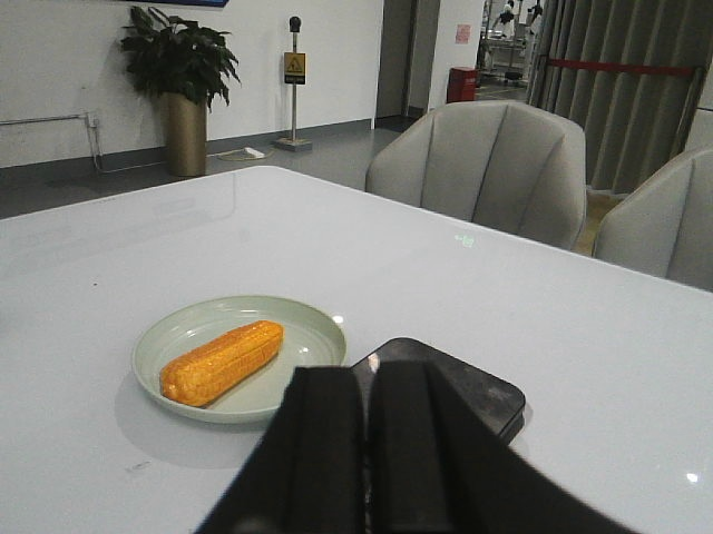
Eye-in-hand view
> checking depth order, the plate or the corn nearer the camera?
The corn is nearer the lens.
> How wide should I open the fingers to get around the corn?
The corn: about 43 mm.
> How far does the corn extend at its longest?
I'd guess 125 mm.
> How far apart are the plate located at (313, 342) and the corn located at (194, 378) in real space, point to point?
145 mm
